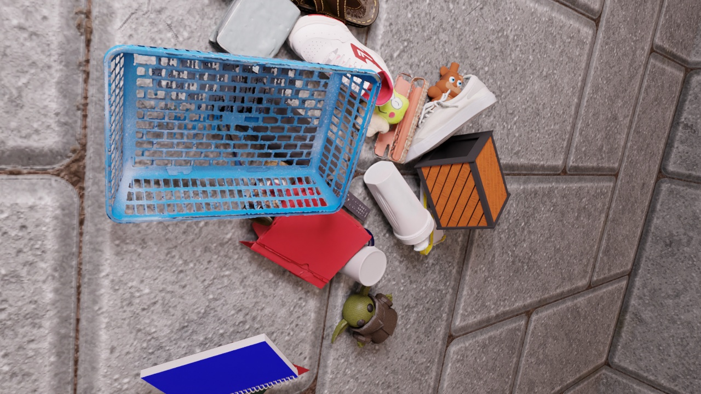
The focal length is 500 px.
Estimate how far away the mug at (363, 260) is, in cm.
105.3
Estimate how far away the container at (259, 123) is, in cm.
73.0
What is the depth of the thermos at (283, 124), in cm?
85.5
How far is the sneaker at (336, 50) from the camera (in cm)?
89.0
